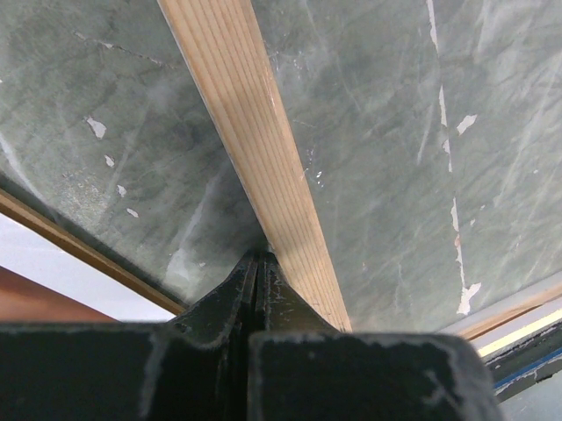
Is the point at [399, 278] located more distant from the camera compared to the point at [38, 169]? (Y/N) Y.
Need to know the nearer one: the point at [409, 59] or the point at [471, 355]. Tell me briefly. It's the point at [471, 355].
